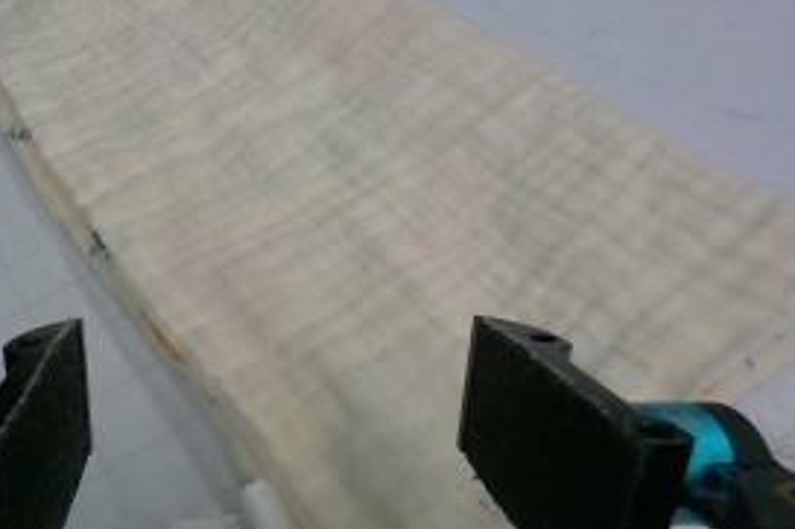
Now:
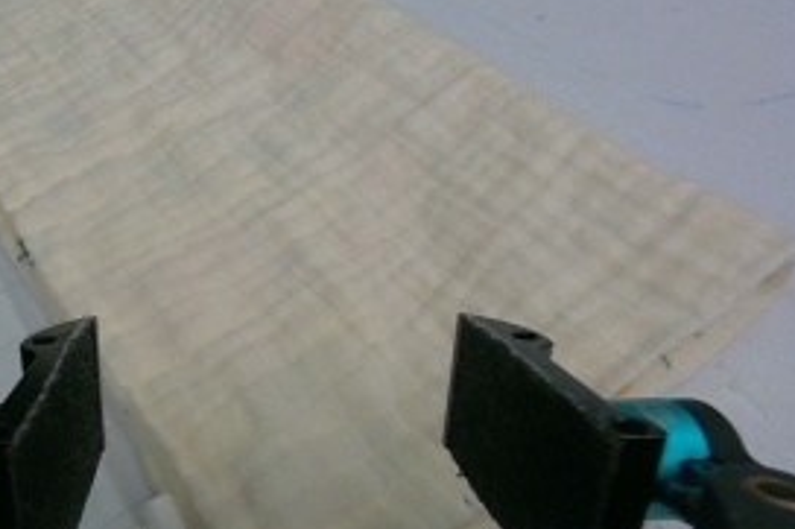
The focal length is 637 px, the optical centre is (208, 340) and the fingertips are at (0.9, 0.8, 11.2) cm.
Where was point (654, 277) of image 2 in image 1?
[739, 278]
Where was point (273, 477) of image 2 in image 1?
[371, 464]
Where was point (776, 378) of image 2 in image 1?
out of view
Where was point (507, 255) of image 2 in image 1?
[585, 256]
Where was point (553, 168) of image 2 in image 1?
[629, 172]
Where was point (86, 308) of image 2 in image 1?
[168, 300]
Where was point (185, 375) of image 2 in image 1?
[274, 365]
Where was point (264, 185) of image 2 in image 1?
[336, 185]
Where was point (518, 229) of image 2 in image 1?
[596, 231]
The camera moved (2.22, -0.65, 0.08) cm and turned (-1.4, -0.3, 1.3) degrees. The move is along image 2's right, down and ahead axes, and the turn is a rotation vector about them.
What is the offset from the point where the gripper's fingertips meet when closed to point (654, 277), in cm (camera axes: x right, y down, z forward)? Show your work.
Match in image 1: (739, 278)
Lens distortion: small
Corrected for the turn = (739, 278) rotated by (1.4, 0.3, -1.3) degrees = (745, 250)
Disparity in x = 745 − 654 = 91 px
Pixels from centre = 745 − 208 = 537 px
Depth = (focal length × move right − pixels from centre × move ahead) ÷ disparity = (637 × 2.22 − 537 × 0.08) ÷ 91 = (1414.14 − 42.96) ÷ 91 = 1371.18 ÷ 91 = 15.1 cm
Right of the camera = (x − centre x) × depth ÷ focal length = (654 − 208) × 15.1 ÷ 637 = 10.6 cm
Down from the camera = (y − centre y) × depth ÷ focal length = (277 − 340) × 15.1 ÷ 637 = -1.5 cm
Offset = (right, down, depth) − fingertips = (10.6, -1.5, 15.1) − (0.9, 0.8, 11.2) = (9.7, -2.3, 3.9) cm
If I closed now, would that point be between the fingertips? no
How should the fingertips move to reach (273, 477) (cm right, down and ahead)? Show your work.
Match in image 1: (371, 464)
Lens distortion: small
Corrected for the turn = (371, 464) rotated by (1.4, 0.3, -1.3) degrees = (376, 444)
Disparity in x = 376 − 273 = 103 px
Pixels from centre = 376 − 208 = 168 px
Depth = (focal length × move right − pixels from centre × move ahead) ÷ disparity = (637 × 2.22 − 168 × 0.08) ÷ 103 = (1414.14 − 13.44) ÷ 103 = 1400.7 ÷ 103 = 13.6 cm
Right of the camera = (x − centre x) × depth ÷ focal length = (273 − 208) × 13.6 ÷ 637 = 1.4 cm
Down from the camera = (y − centre y) × depth ÷ focal length = (477 − 340) × 13.6 ÷ 637 = 2.9 cm
Offset = (right, down, depth) − fingertips = (1.4, 2.9, 13.6) − (0.9, 0.8, 11.2) = (0.5, 2.1, 2.4) cm
If I closed now, would that point be between the fingertips? no
